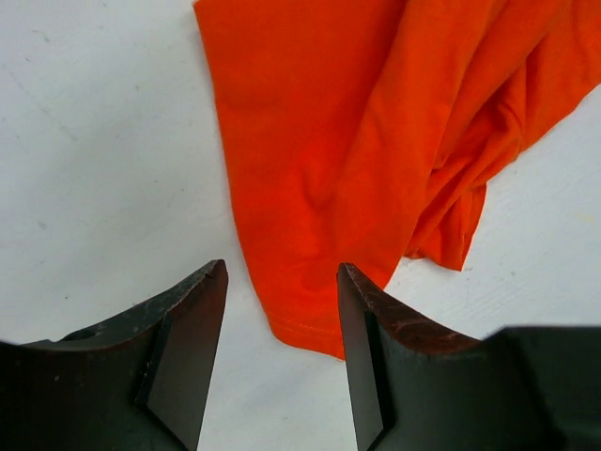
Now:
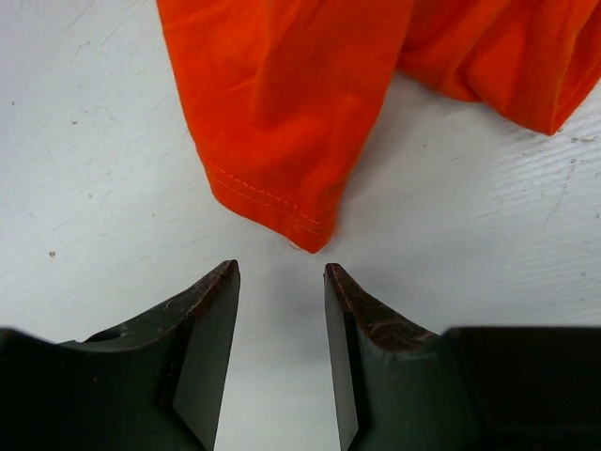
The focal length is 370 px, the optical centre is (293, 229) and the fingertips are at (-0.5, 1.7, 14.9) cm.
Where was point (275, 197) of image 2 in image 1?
[325, 330]
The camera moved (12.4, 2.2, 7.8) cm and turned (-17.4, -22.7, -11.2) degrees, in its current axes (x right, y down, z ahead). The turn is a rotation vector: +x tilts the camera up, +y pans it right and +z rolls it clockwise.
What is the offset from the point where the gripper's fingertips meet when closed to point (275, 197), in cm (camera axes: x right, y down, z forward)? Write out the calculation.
Same point in image 1: (325, 330)
Lens distortion: small
Corrected for the turn = (325, 330) rotated by (17.4, 22.7, 11.2) degrees = (471, 239)
Disparity in x = 471 − 275 = 196 px
Pixels from centre = 471 − 293 = 178 px
Depth = (focal length × move right − pixels from centre × move ahead) / disparity = (370 × 12.4 − 178 × 7.8) / 196 = (4588 − 1388.4) / 196 = 3199.6 / 196 = 16.3 cm
Right of the camera = (x − centre x) × depth / focal length = (275 − 293) × 16.3 / 370 = -0.8 cm
Down from the camera = (y − centre y) × depth / focal length = (197 − 229) × 16.3 / 370 = -1.4 cm
From the fingertips = (right, down, depth) − fingertips = (-0.8, -1.4, 16.3) − (-0.5, 1.7, 14.9) = (-0.3, -3.1, 1.4) cm
Is that point where the fingertips would close? no
